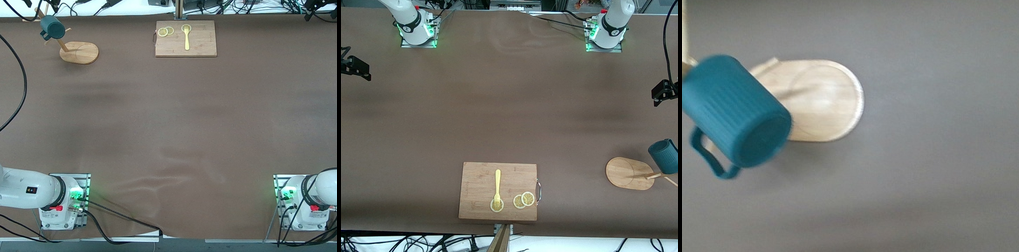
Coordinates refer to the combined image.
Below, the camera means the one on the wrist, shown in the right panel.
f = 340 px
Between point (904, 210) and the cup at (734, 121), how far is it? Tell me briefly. Looks like 35.4 cm.
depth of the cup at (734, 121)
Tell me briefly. Estimated at 31.3 cm.
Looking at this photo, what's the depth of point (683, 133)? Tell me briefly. Point (683, 133) sits about 59.0 cm away.
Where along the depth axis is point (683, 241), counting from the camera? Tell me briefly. Around 58.2 cm.
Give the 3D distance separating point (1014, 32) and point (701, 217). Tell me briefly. I'd say 61.3 cm.
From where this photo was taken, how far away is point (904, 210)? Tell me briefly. Point (904, 210) sits about 56.7 cm away.
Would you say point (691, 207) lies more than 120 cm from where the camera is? No
